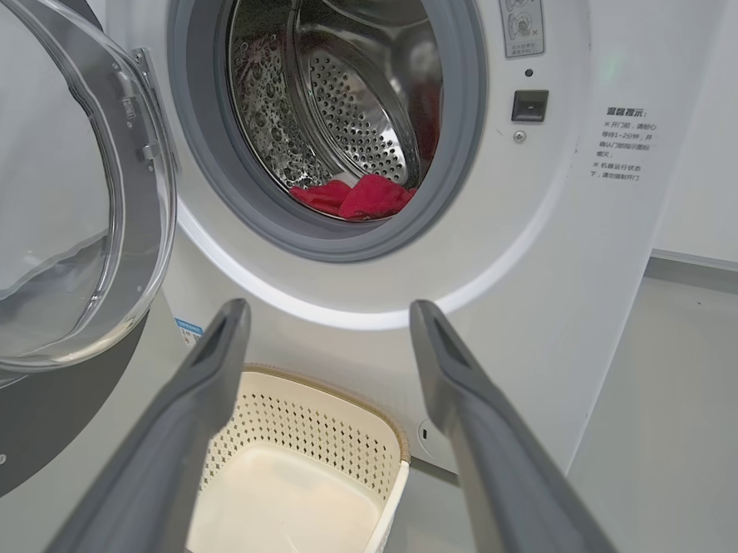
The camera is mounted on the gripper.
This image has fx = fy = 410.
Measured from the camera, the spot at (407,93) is 670 millimetres away.
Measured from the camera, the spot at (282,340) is 505 millimetres away.
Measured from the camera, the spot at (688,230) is 811 millimetres away.
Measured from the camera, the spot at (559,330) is 353 millimetres away.
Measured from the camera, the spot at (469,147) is 324 millimetres away.
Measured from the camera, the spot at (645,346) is 737 millimetres away.
